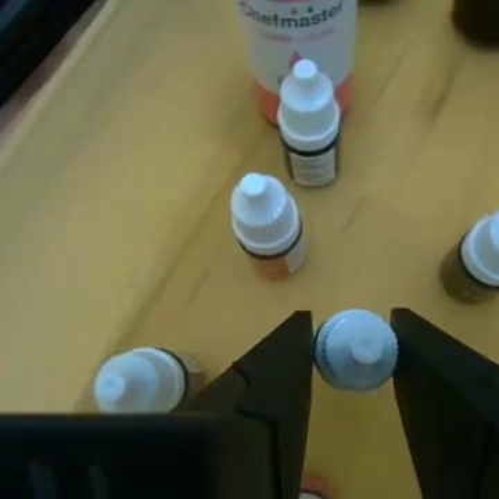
Q1. Pushing the small bottle located at (494, 258) leftward: does that bring it nearer the image centre? Answer in JSON.
A1. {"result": "yes"}

Q2. In a left-right flipped copy of this image, is the dark bottle located at (496, 22) to the left or right of the gripper? Answer in JSON.
A2. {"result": "left"}

Q3. Would cropping away the right half of this picture keep the dark bottle located at (496, 22) in view? Answer in JSON.
A3. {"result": "no"}

Q4. Is the horizontal gap from the small bottle located at (494, 258) to the left edge bigger than half the image width? Answer in JSON.
A4. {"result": "yes"}

Q5. Suppose a depth sensor read the small bottle located at (494, 258) as exactly as far away as the dark bottle located at (496, 22), and the reading for the dark bottle located at (496, 22) was accurate. Was the reading for the small bottle located at (494, 258) too high or too low? Answer in JSON.
A5. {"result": "too high"}

